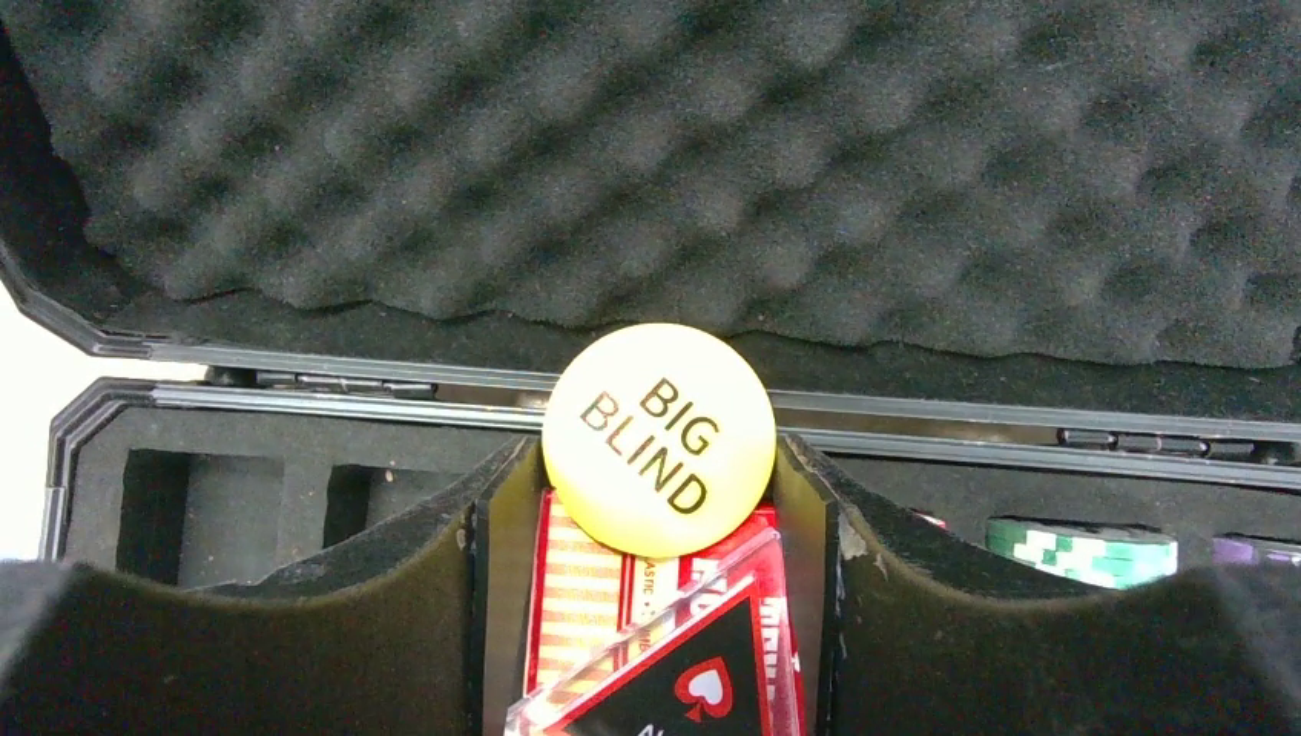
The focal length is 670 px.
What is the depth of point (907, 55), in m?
0.129
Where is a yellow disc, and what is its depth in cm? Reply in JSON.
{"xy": [657, 425], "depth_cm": 14.2}
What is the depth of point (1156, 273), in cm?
14.9
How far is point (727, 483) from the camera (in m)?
0.140
